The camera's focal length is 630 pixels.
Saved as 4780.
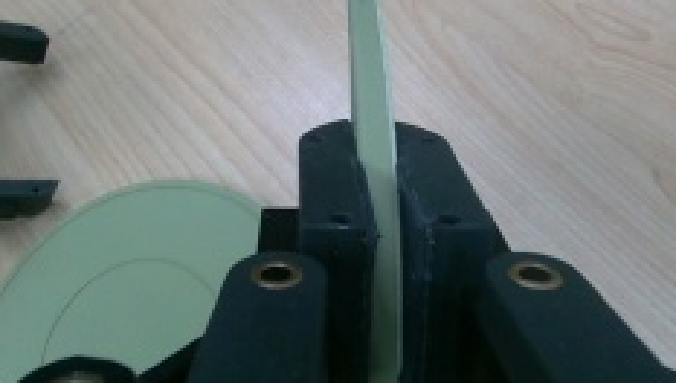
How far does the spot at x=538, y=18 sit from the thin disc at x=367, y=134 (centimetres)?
about 23 cm
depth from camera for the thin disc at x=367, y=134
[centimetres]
about 10 cm
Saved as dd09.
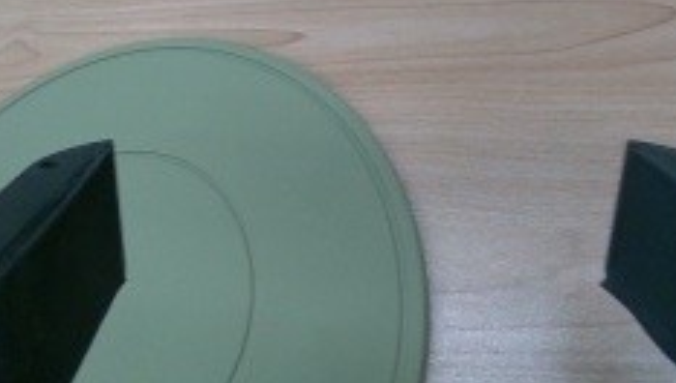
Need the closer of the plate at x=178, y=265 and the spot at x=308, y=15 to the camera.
the plate at x=178, y=265
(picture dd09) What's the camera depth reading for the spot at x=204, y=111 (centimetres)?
about 17 cm
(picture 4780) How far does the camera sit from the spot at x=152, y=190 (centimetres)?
about 29 cm
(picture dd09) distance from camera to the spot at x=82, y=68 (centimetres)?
about 19 cm
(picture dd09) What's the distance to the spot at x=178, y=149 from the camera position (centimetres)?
about 17 cm
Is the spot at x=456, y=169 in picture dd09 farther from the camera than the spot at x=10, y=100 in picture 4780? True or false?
false
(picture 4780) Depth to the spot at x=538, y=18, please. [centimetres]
about 30 cm
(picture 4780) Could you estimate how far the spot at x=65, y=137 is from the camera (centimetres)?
about 33 cm
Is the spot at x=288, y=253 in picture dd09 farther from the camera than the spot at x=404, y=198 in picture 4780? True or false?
true
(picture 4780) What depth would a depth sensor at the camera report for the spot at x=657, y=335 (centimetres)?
about 23 cm
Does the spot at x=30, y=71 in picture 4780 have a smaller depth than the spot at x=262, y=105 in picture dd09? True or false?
false
